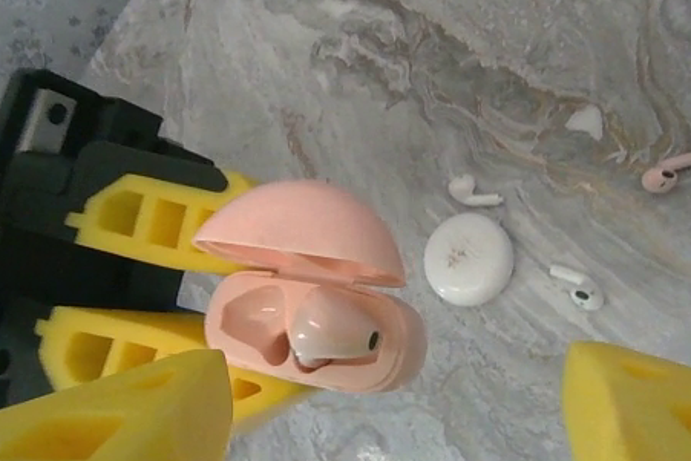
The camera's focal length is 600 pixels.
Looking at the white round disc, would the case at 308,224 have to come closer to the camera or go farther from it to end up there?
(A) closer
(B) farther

(B) farther

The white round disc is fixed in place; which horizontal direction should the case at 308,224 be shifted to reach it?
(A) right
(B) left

(A) right

